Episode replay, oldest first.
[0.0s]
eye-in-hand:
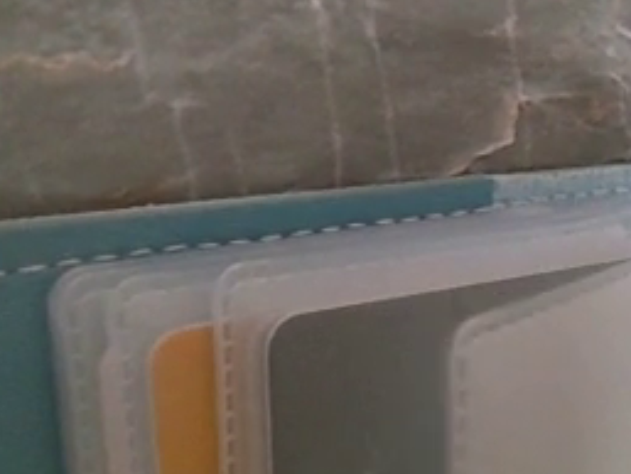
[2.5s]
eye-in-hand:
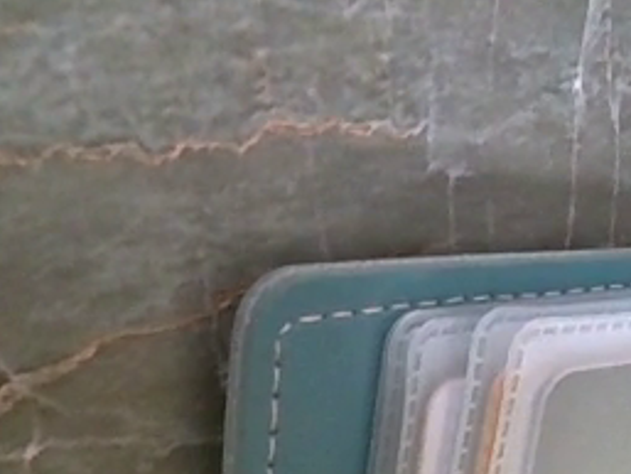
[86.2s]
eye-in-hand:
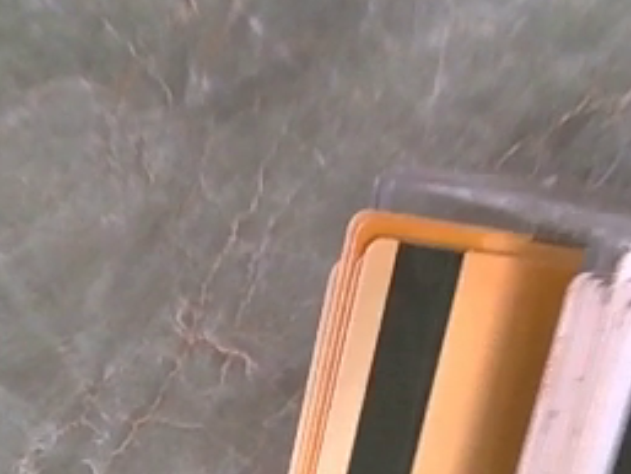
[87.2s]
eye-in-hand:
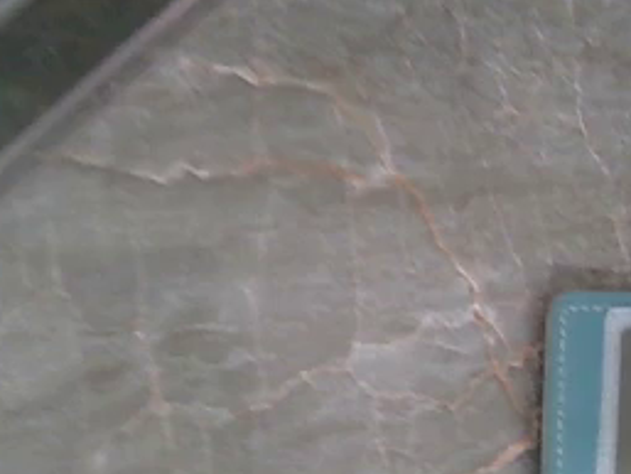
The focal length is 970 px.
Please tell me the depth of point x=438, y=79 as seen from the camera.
About 8.5 inches.
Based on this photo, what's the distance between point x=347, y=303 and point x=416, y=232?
About 0.9 inches.
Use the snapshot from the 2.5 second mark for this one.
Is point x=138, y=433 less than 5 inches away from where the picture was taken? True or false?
True.
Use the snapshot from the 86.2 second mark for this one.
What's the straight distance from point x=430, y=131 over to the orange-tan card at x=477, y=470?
About 3.1 inches.
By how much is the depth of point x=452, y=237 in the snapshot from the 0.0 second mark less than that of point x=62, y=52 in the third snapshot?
5.1 inches.
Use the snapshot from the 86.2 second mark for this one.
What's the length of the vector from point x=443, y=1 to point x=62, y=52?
About 3.4 inches.
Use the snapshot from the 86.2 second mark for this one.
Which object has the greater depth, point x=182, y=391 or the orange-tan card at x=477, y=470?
Point x=182, y=391.
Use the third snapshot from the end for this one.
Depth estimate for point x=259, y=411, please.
About 3.0 inches.
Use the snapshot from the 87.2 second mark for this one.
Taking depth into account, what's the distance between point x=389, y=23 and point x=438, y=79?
About 0.6 inches.
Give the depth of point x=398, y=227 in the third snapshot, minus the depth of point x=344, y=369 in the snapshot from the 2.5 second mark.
2.5 inches.
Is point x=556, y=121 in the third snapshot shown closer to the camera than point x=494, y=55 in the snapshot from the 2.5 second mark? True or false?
False.
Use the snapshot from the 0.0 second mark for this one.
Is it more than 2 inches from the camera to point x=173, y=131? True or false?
True.
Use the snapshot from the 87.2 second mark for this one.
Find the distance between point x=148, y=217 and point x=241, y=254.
About 0.8 inches.
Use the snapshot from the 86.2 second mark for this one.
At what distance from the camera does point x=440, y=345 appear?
About 5.9 inches.
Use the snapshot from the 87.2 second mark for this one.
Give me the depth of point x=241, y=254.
About 8.1 inches.
